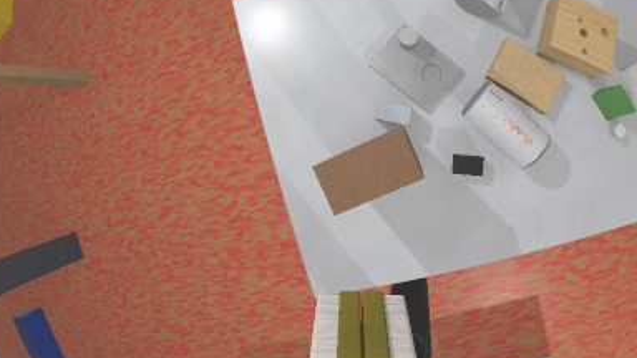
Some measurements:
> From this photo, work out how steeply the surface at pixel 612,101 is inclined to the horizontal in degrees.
73 deg.
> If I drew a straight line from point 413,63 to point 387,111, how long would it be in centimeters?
9.1 centimetres.
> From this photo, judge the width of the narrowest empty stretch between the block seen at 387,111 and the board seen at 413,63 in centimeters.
1.0 centimetres.
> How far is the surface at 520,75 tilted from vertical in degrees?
90 deg.
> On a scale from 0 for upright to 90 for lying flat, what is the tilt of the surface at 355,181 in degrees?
90 deg.
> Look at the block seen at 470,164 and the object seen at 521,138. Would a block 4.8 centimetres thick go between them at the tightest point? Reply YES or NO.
NO.
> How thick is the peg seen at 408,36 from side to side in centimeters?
2.7 centimetres.
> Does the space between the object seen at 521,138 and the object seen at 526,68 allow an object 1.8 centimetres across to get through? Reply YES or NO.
NO.
